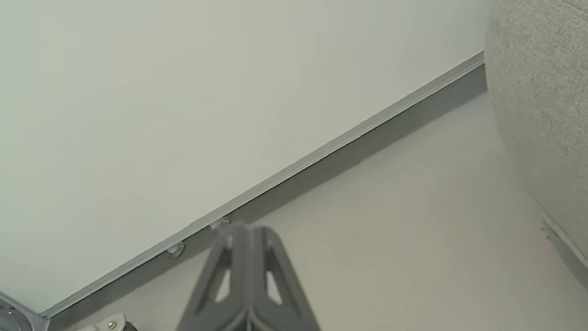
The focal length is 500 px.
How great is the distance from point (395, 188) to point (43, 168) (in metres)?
0.489

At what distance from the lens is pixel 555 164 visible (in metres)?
0.336

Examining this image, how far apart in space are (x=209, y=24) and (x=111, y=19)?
116mm

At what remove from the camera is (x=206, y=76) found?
24.78 inches

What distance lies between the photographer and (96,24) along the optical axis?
0.563 meters

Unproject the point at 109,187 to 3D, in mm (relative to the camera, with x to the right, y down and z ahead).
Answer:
(-270, 33, 696)

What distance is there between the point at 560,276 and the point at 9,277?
2.545 feet

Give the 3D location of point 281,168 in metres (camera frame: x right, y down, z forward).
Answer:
(-0.019, 0.006, 0.734)

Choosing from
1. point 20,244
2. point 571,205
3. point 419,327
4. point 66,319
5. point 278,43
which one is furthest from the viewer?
point 66,319

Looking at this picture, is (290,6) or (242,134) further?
(242,134)

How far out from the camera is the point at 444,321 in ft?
1.756

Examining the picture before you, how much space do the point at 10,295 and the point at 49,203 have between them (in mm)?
227

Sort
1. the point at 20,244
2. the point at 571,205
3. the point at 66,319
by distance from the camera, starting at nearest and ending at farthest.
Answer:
the point at 571,205, the point at 20,244, the point at 66,319

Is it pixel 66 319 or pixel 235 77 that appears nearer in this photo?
pixel 235 77

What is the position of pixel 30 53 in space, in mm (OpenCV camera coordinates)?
(-315, -135, 564)

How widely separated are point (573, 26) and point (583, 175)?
0.084 metres

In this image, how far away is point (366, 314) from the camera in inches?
23.13

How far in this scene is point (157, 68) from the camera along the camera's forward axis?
61.0 centimetres

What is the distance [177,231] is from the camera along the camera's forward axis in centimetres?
76.9

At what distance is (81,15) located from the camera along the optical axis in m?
0.554

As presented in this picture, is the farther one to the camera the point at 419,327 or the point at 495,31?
the point at 419,327

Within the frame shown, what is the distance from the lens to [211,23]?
59.2 cm

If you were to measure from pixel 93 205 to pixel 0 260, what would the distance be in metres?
0.196
